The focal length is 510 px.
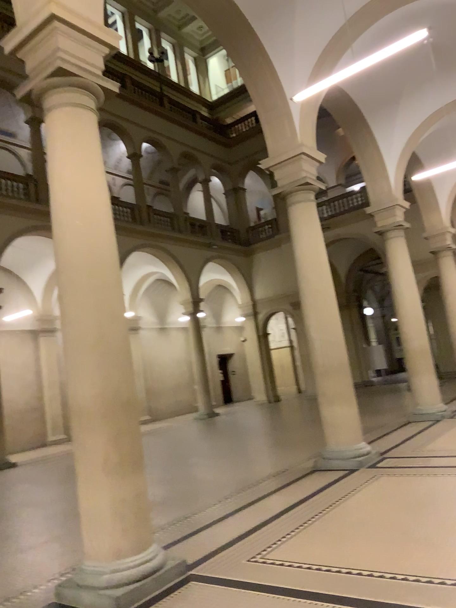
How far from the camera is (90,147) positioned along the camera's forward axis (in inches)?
168

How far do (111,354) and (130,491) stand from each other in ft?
3.46

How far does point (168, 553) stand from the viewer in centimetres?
427

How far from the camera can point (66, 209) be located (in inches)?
164

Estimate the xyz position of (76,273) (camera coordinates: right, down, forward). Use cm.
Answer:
(-120, -19, 403)

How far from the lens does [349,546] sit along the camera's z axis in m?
3.96

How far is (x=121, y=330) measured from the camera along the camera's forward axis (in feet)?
13.5

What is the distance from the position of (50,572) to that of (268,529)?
75.2 inches

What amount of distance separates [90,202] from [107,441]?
1928 millimetres

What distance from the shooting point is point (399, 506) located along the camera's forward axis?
4.75 m

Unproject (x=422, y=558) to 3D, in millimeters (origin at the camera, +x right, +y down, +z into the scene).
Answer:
(1383, 1841, 3574)

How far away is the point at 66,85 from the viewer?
4.36 m

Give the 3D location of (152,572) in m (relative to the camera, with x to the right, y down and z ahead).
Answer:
(-0.56, 2.06, 3.80)

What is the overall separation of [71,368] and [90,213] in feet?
4.14

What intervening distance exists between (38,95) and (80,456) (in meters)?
3.07

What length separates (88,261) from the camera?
4062 millimetres

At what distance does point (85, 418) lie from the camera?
3891mm
